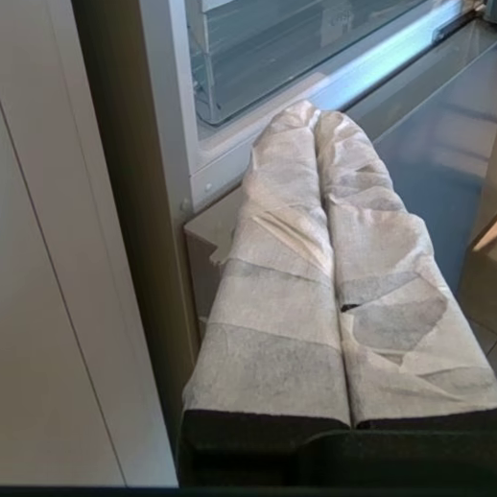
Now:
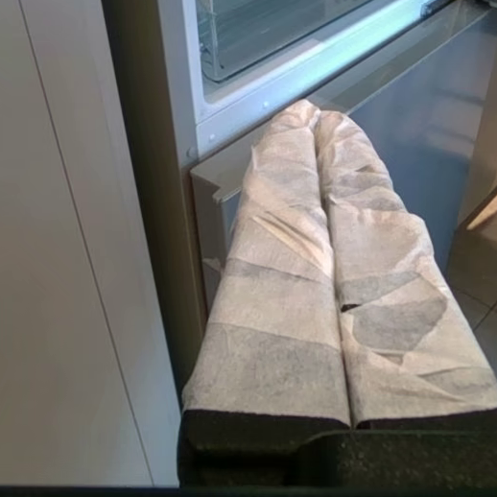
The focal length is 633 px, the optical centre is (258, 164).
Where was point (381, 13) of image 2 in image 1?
[391, 41]
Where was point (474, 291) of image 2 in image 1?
[482, 317]
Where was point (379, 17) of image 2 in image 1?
[388, 45]
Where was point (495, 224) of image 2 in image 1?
out of view
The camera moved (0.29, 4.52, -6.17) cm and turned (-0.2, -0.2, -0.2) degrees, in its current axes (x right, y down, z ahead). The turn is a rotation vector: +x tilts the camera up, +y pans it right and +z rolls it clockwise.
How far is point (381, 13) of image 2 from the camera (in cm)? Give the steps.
Same point in image 1: (391, 41)
Lens distortion: small
With the camera's turn undone = (391, 41) rotated by (0.2, 0.2, 0.2) degrees = (394, 39)
Shift in y = 39 - 13 = 26 px
Pixels from centre = 39 - 164 = -125 px
Depth = (focal length * move down - pixels from centre * move ahead) / shift = (633 * 4.52 - (-125) * (-6.17)) / 26 = (2861.16 - 771.25) / 26 = 2089.91 / 26 = 80.4 cm
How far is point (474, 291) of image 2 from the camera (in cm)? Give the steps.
Same point in image 1: (482, 317)
Lens distortion: small
With the camera's turn undone = (482, 317) rotated by (0.2, 0.2, 0.2) degrees = (484, 316)
Shift in y = 316 - 291 = 25 px
Pixels from centre = 316 - 164 = 152 px
Depth = (focal length * move down - pixels from centre * move ahead) / shift = (633 * 4.52 - 152 * (-6.17)) / 25 = (2861.16 - (-937.84)) / 25 = 3799 / 25 = 152.0 cm
